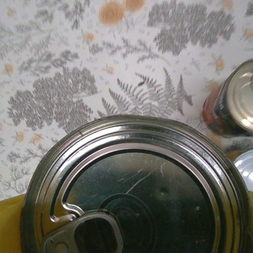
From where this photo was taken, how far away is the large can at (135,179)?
~7.1 centimetres

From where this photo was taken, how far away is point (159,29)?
~31.7 centimetres

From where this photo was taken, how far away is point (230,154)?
~28.4 centimetres

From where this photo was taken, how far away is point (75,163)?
~7.2 centimetres

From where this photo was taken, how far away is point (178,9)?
~31.5 centimetres

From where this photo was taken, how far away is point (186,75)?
~30.4 centimetres

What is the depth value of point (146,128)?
~7.3 centimetres

